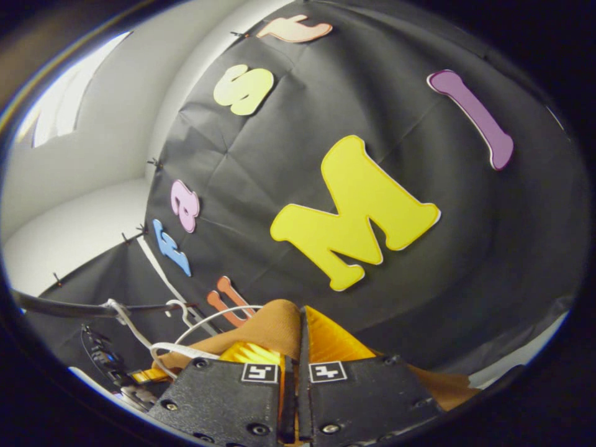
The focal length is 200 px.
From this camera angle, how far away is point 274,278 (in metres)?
0.58

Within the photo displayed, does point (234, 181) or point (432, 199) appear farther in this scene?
point (234, 181)

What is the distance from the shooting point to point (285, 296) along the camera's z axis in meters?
0.58

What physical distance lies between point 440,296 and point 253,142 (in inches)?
27.28

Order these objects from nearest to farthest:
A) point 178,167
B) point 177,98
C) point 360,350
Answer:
point 360,350, point 178,167, point 177,98

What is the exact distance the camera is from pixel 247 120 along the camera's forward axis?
1.697ft

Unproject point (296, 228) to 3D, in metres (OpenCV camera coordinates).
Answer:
(-0.004, 0.013, 0.505)

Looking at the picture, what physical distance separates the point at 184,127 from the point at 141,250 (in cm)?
89.3

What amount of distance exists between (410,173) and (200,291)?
3.252 feet

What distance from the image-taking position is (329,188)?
1.467 feet

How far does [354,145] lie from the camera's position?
39.4 centimetres

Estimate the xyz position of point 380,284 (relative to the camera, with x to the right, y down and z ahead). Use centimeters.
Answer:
(20.3, 16.7, 44.0)

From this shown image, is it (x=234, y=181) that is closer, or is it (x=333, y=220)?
(x=333, y=220)

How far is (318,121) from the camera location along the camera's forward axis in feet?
1.39

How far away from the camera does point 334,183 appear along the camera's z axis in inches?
17.16

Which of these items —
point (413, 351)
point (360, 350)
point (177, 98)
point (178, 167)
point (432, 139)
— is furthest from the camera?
point (177, 98)

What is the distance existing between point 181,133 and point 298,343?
909 mm

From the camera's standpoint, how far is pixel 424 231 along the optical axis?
0.37 meters

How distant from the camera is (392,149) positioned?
1.195 ft

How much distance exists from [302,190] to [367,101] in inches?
11.76

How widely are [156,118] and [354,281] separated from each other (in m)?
2.12

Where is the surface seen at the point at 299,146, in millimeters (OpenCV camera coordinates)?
(5, -218, 464)

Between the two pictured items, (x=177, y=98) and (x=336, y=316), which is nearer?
(x=336, y=316)
